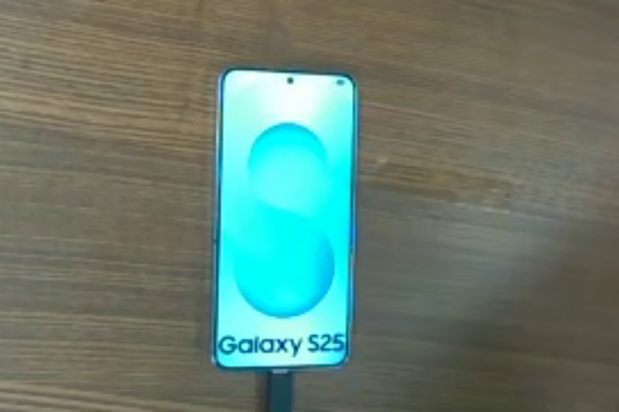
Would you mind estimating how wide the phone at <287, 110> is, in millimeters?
70 mm
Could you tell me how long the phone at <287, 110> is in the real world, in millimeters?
144 mm
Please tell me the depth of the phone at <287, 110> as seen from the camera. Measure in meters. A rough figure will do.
0.36 m
